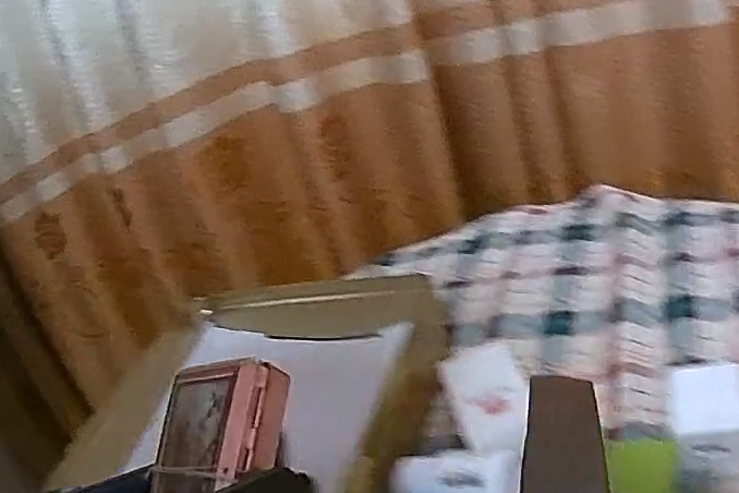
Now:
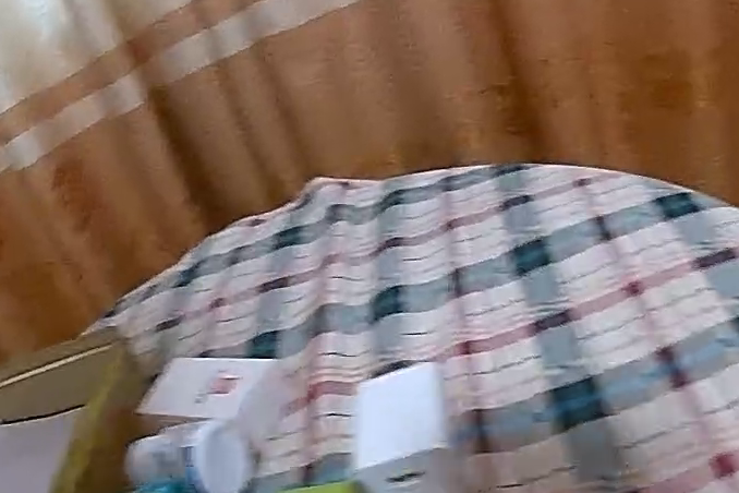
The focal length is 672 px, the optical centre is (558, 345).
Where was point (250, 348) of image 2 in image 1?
[545, 320]
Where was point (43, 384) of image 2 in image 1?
[323, 311]
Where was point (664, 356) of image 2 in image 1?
out of view
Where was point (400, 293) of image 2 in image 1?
[691, 302]
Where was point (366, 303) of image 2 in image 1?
[659, 304]
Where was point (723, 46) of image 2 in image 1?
out of view
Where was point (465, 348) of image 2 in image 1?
out of view
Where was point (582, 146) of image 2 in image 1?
out of view
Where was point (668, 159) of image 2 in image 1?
out of view
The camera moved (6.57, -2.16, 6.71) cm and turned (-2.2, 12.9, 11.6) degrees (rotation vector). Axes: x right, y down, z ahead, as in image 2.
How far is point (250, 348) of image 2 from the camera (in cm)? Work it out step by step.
Match in image 1: (545, 320)
Lens distortion: too large to triangulate
Depth: about 34.9 cm
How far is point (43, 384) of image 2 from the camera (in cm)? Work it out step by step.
Match in image 1: (323, 311)
Lens distortion: too large to triangulate
Depth: about 32.7 cm
